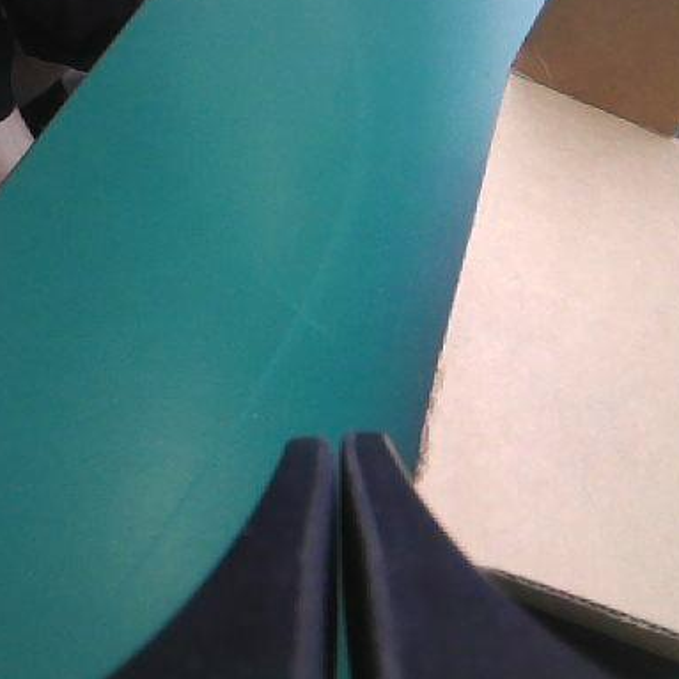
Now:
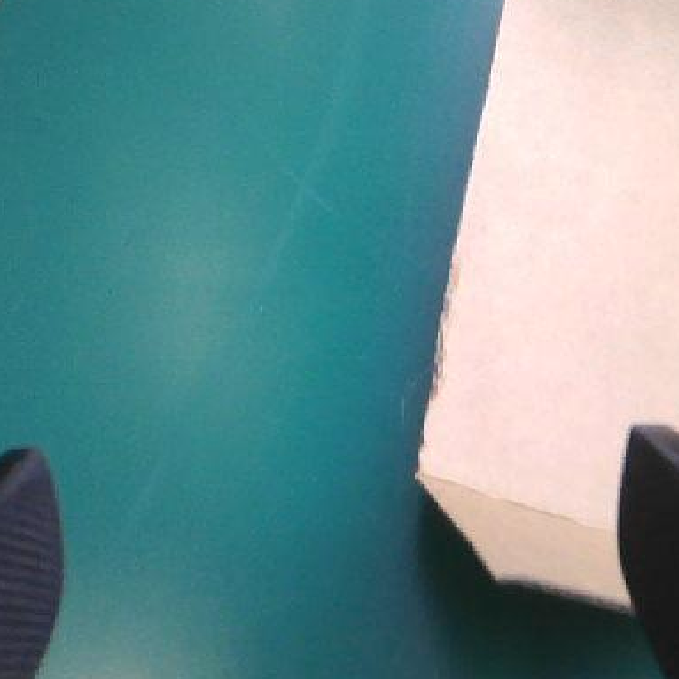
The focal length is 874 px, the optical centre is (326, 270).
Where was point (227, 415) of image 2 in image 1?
[217, 511]
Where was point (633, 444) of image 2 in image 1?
on the gripper
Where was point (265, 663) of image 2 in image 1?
out of view
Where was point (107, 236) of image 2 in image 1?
[113, 347]
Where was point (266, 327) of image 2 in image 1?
[260, 431]
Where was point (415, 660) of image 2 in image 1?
out of view
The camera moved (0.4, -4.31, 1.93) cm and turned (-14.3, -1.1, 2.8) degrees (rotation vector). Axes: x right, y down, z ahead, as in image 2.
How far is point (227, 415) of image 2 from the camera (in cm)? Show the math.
In image 1: (217, 511)
Lens distortion: small
Corrected for the turn = (217, 511) rotated by (14.3, 1.1, -2.8) degrees = (244, 291)
Disparity in y = 291 - 415 = -124 px
Pixels from centre = 291 - 270 = 21 px
Depth = (focal length · move down - pixels from centre · move ahead) / disparity = (874 · (-4.31) - 21 · 1.93) / (-124) = (-3766.94 - 40.53) / (-124) = -3807.47 / (-124) = 30.7 cm
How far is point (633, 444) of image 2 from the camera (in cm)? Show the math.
In image 1: it moves with the camera, so can't triangulate
Depth by eye ≈ 11.5 cm
